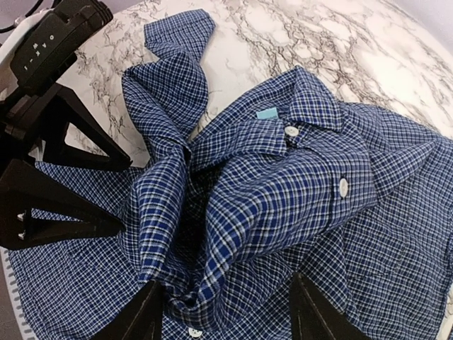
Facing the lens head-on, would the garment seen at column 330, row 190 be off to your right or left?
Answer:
left
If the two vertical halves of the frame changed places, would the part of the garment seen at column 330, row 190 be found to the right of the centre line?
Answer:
no
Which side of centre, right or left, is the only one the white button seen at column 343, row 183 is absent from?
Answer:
left
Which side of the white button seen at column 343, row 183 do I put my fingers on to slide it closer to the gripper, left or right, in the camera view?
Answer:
right
